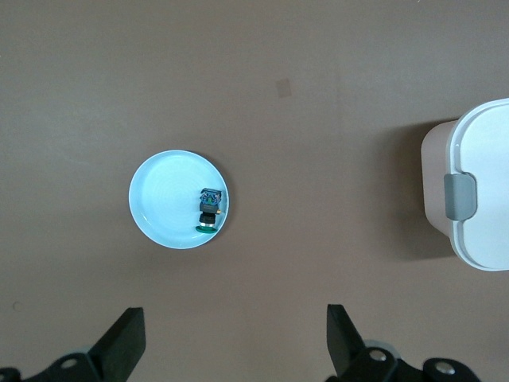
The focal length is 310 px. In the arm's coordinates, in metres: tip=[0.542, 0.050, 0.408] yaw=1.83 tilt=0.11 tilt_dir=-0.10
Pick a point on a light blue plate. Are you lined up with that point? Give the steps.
Light blue plate: at (169, 183)
Spot straight below the gripper: (259, 186)
Gap right in the picture ≈ -0.170 m
Gap up in the picture ≈ 0.007 m
Picture right, in the arm's axes = (cos(yaw), sin(yaw)) = (cos(1.83), sin(1.83)) = (-0.256, 0.967)
Picture up, in the arm's axes = (-sin(yaw), cos(yaw)) = (-0.967, -0.256)
Move = gap right × picture right + gap up × picture up = -0.170 × (-0.256, 0.967) + 0.007 × (-0.967, -0.256) = (0.037, -0.166) m
New position = tip + move = (0.542, 0.050) + (0.037, -0.166) = (0.579, -0.116) m
Distance to move = √(0.037² + (-0.166)²) = 0.170 m
Lined up (within 0.02 m)? 0.170 ≥ 0.02, so no
